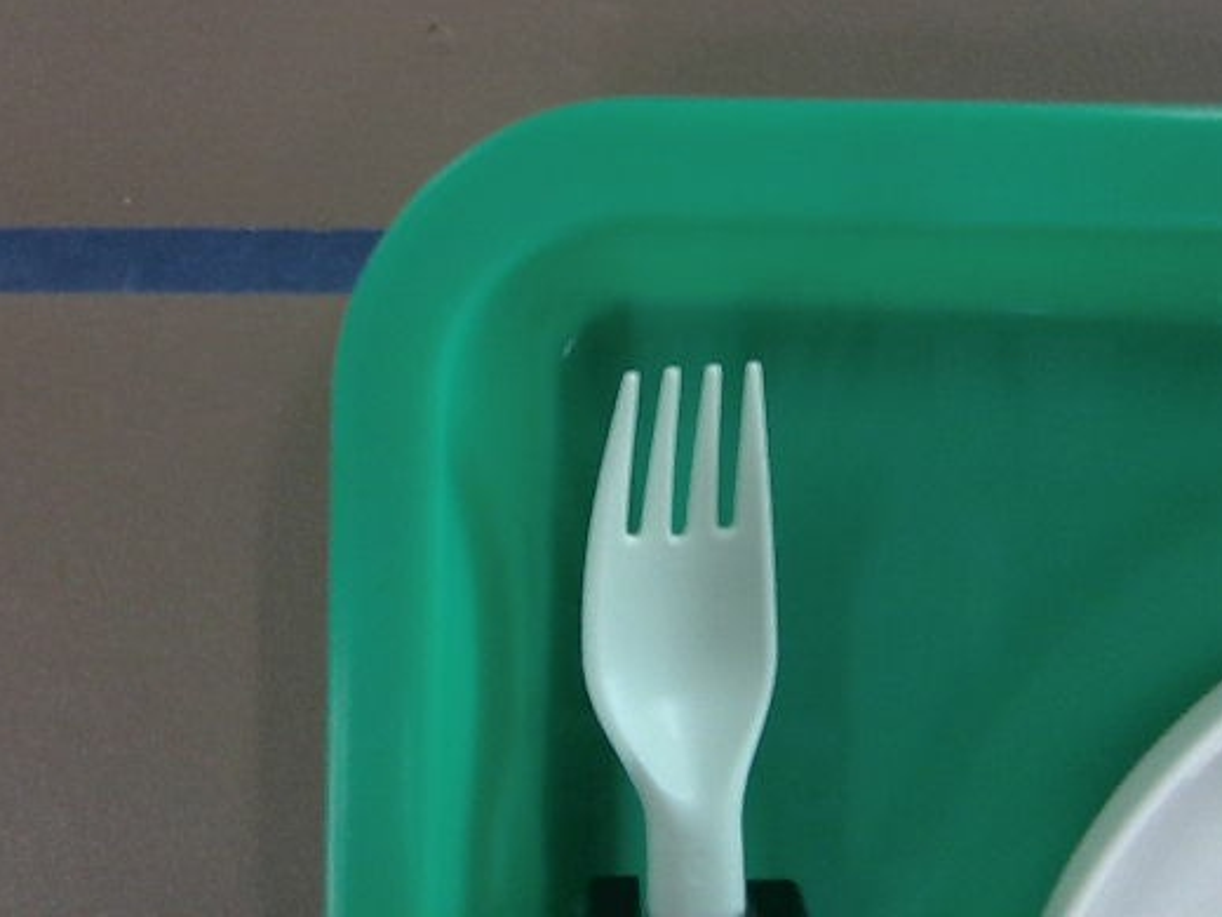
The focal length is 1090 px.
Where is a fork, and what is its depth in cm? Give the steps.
Pixel: (685, 591)
Edges: (583, 639), (776, 639)
Span in the image = 776 − 583 = 193 px
True span ≈ 2.6 cm
Depth = focal length × true span ÷ span in the image = 1090 × 2.6 ÷ 193 = 14.7 cm
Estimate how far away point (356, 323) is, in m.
0.139
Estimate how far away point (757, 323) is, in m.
0.160
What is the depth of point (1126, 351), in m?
0.157
